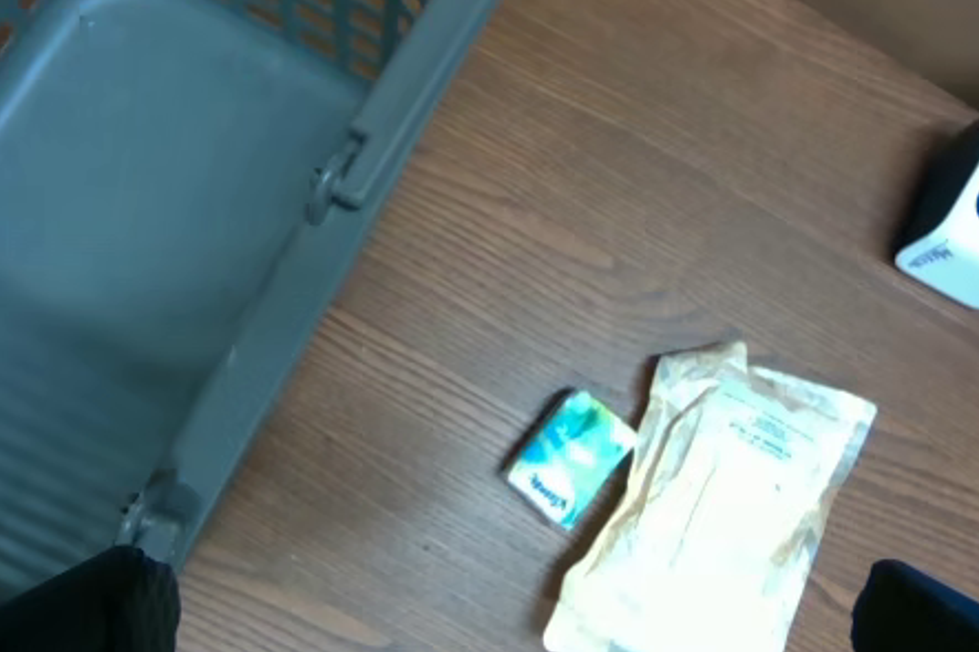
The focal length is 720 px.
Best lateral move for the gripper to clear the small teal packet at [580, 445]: left.
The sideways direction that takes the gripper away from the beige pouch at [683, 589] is left.
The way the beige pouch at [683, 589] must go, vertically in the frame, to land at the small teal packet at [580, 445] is up.
